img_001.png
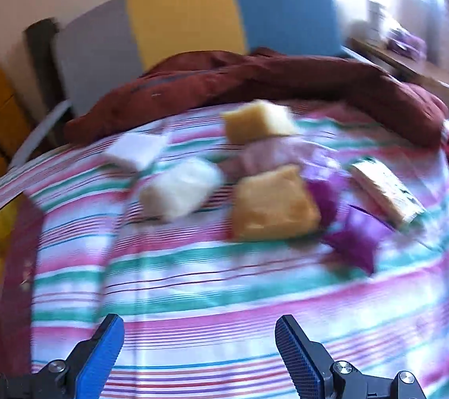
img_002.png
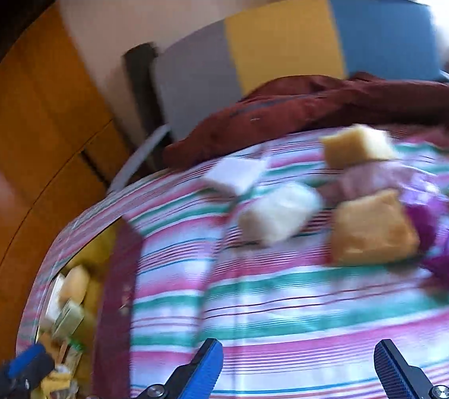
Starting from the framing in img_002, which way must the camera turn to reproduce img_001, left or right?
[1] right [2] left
1

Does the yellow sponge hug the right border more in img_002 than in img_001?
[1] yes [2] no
1

